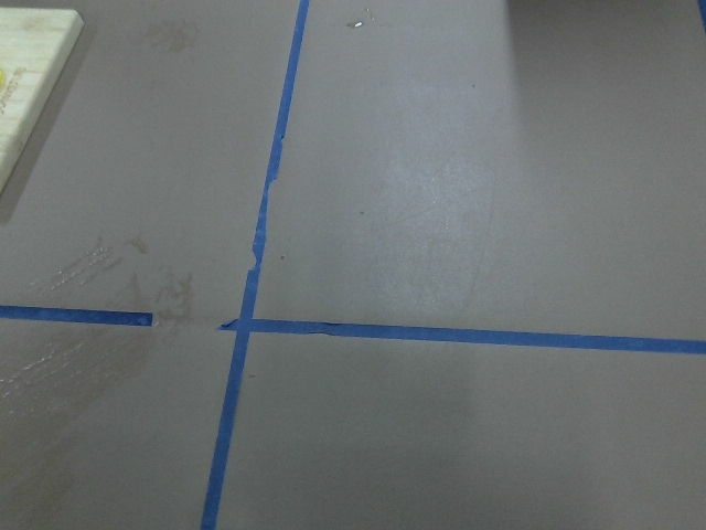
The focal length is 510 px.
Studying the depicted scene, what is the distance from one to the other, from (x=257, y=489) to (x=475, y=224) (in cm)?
25.1

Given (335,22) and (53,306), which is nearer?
(53,306)

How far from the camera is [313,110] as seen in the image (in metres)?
0.469

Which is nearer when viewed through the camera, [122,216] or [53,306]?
[53,306]

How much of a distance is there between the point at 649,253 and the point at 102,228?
17.17 inches

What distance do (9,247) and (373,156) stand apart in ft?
1.026

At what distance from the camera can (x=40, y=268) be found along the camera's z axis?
410 mm

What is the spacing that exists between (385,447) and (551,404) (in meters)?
0.115

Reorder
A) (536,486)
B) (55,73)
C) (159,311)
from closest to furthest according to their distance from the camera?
(536,486)
(159,311)
(55,73)

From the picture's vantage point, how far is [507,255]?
1.292ft

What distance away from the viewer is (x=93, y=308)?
392 millimetres

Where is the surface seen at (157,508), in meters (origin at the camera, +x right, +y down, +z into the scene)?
(-0.126, 0.157, 0.327)

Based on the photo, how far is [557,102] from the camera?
0.459 meters

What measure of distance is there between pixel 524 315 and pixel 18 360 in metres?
0.374

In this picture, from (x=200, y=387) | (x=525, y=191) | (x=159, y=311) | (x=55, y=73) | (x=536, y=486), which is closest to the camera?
(x=536, y=486)

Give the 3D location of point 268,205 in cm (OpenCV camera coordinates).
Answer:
(-7.2, -4.8, 42.6)

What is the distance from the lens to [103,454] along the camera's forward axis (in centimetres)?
34.3

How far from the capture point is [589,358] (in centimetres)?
35.5

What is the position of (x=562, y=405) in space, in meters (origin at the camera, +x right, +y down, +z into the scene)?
(0.139, 0.095, 0.342)

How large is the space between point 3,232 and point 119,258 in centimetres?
10.9

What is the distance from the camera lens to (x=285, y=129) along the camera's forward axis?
46.1 centimetres

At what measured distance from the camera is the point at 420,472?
32.8 centimetres

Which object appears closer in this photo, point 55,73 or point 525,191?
point 525,191
